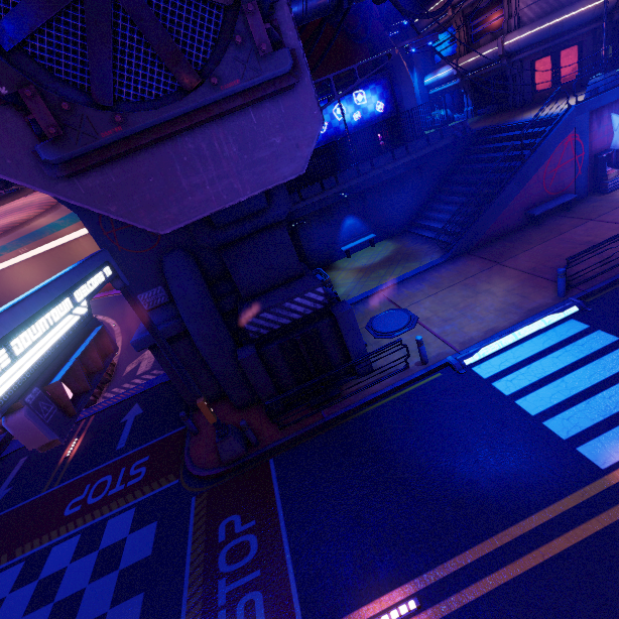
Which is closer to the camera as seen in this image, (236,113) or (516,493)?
(236,113)

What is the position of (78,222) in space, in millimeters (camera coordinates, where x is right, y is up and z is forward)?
(-27802, 10494, 38298)

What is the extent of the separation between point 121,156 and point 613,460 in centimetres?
1136

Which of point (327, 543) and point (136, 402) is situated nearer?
point (327, 543)

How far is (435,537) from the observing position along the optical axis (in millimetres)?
6869

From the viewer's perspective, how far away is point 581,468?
23.0 feet

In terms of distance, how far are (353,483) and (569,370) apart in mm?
6752

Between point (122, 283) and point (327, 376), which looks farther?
point (327, 376)

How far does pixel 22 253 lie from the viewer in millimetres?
44273

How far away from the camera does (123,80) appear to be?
4.96 m

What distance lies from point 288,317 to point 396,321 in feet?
16.9

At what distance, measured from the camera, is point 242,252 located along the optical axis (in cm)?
979

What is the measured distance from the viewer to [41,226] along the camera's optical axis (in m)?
39.3

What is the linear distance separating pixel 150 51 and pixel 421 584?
411 inches

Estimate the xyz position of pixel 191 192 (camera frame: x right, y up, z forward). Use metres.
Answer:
(-2.30, 2.28, 6.20)

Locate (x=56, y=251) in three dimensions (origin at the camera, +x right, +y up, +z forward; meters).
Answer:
(-34.56, 7.95, 43.64)

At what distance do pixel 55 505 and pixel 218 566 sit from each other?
802 centimetres

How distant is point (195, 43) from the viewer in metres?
5.01

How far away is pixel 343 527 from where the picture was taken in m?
7.67

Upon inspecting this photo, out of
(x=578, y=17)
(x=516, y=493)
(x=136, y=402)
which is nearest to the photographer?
(x=516, y=493)

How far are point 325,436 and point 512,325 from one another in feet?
24.2

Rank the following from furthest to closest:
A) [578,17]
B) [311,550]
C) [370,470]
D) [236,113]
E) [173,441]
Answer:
[578,17] > [173,441] > [370,470] > [311,550] > [236,113]

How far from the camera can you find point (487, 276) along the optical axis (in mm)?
14157
